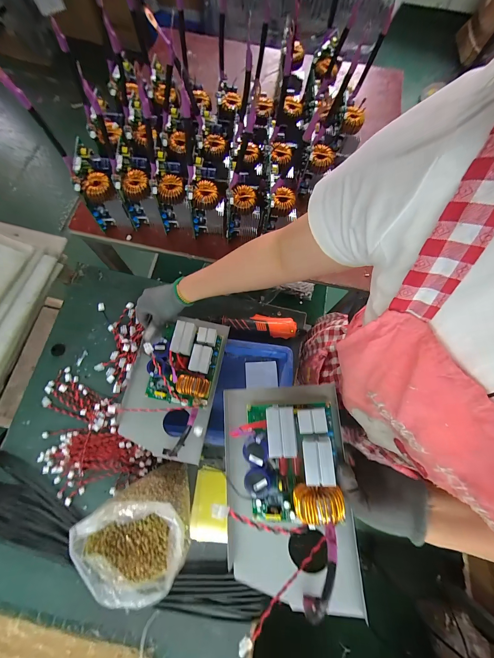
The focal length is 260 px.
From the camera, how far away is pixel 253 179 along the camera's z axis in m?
0.60

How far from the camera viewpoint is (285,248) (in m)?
0.36

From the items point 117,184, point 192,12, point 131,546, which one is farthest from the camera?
point 192,12

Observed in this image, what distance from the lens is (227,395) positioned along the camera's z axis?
1.323ft

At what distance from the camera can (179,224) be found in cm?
63.1

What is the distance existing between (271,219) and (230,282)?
22.1 cm

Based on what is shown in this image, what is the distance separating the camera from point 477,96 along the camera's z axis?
0.434ft

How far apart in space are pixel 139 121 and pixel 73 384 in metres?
0.59

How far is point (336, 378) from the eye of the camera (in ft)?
1.47

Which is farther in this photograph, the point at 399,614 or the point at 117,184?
the point at 399,614

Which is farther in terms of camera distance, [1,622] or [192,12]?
[192,12]

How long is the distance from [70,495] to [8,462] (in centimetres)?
15.7

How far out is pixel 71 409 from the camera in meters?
0.58

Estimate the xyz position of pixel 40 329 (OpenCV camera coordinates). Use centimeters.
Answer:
(-96.5, 0.2, 120.1)

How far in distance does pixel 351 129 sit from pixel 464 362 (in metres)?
0.67

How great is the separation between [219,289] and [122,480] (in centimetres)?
44.7

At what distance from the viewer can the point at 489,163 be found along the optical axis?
13.3 cm

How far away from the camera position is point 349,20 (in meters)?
1.32

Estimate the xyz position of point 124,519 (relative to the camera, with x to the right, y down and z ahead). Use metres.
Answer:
(-0.198, 0.309, 0.415)

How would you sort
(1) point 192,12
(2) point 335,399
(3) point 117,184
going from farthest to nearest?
(1) point 192,12
(3) point 117,184
(2) point 335,399

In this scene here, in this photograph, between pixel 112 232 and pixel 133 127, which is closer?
pixel 133 127

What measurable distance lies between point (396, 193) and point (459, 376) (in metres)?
0.13

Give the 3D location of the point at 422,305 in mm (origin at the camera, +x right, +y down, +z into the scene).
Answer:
(122, -16, 179)
